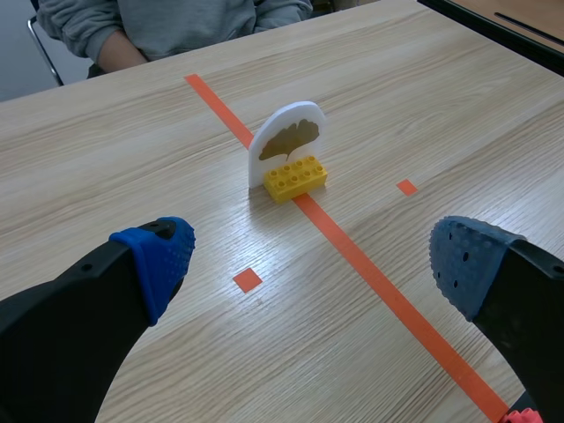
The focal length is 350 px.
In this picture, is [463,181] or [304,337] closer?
[304,337]

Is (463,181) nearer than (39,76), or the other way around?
(463,181)

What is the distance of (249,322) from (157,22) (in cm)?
66.4

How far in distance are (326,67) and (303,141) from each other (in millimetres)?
245

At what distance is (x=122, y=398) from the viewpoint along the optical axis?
0.258 meters

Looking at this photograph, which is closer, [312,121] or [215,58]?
[312,121]

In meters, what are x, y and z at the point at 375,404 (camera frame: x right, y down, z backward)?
(0.070, 0.145, -0.267)

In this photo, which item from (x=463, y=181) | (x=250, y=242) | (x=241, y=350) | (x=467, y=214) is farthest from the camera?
(x=463, y=181)

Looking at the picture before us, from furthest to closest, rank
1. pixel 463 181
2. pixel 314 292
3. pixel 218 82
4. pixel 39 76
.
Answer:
pixel 39 76, pixel 218 82, pixel 463 181, pixel 314 292

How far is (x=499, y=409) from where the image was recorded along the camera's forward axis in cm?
27.0

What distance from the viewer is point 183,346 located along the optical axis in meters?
0.283

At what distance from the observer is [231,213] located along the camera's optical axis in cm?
36.6

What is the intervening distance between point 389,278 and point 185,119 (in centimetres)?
31.9

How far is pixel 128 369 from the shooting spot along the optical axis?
0.885 feet

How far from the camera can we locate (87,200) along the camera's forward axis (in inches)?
14.38

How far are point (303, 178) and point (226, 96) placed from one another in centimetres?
19.6

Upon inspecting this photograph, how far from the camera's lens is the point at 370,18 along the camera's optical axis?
2.152ft

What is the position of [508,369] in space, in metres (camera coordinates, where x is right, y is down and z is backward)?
(0.188, 0.128, -0.288)

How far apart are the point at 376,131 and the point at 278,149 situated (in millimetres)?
173

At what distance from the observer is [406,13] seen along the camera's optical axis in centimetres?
67.8

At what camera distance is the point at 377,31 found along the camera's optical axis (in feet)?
2.067

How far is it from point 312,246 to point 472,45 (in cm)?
53.7

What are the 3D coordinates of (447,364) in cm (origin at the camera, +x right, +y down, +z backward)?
(13.6, 12.3, -28.8)
